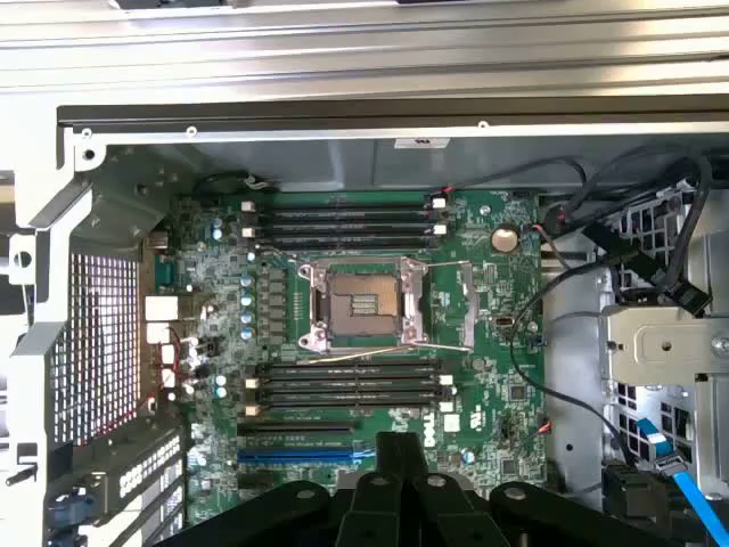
The camera sees the spot at (542, 256) at a depth of 36.6 cm.
Looking through the camera, the spot at (79, 523) is about 23.9 cm away.
In this photo, of the spot at (281, 303) and the spot at (57, 192), the more distant one is the spot at (281, 303).
The distance of the spot at (718, 313) from the spot at (281, 303) is about 29.2 cm.
The vector from the spot at (423, 439) to the spot at (542, 256) has a length of 17.6 cm.
Judging by eye, the spot at (385, 415) is 35.5 cm from the camera.
